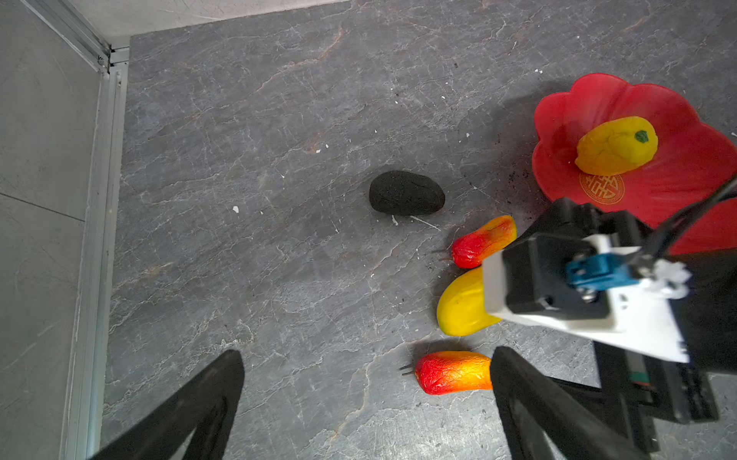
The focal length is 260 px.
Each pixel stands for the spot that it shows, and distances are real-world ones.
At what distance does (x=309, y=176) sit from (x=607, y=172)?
0.382 metres

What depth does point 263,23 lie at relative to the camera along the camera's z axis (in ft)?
1.444

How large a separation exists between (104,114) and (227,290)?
1.113 feet

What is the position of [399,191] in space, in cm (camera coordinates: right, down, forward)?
(3.7, -3.2, 30.4)

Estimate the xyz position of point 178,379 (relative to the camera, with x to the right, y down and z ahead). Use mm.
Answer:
(-205, 160, 279)

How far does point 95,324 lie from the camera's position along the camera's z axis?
30.2 cm

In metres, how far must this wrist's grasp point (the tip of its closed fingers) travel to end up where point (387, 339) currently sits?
0.211

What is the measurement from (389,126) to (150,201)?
0.338 m

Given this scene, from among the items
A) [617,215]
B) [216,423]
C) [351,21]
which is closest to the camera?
[216,423]

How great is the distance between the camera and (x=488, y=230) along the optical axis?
299mm

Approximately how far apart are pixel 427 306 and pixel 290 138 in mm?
279

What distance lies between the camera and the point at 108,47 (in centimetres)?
42.6

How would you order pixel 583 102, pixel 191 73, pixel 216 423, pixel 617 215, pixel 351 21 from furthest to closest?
pixel 351 21
pixel 191 73
pixel 583 102
pixel 617 215
pixel 216 423

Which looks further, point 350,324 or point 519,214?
point 519,214

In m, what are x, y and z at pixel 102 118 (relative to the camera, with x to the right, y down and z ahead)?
(-0.405, -0.145, 0.393)

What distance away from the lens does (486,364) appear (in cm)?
26.4

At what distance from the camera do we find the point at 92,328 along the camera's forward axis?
0.988ft

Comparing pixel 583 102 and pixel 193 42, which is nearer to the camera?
pixel 583 102

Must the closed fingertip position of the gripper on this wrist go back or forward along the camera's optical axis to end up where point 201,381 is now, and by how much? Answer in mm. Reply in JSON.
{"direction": "back", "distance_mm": 19}

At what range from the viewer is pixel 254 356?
11.24 inches

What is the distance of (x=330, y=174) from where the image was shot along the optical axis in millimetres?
353

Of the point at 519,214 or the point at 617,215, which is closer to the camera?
the point at 617,215

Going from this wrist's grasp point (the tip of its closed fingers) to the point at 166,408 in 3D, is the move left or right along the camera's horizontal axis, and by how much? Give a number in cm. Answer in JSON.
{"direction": "left", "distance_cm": 5.0}

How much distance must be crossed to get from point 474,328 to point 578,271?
17.8 cm

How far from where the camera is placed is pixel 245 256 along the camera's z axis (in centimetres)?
31.8

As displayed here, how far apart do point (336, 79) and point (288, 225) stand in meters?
0.230

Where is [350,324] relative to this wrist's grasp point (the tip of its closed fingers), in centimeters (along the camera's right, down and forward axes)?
(-1.9, 6.0, 20.2)
